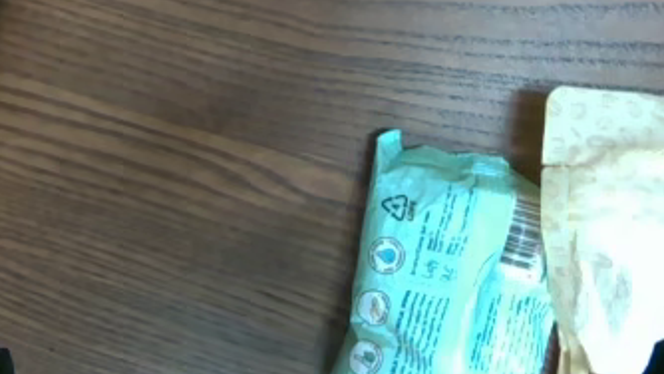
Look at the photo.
Q: Which side of the barcode is its far side from the gripper, left or right, as the camera sees it?
A: Right
Q: In a Cartesian frame with y pointing up over the image, would subtracting the y of the barcode from the y of the teal packet at (440, 363) give a positive or negative number?
A: Negative
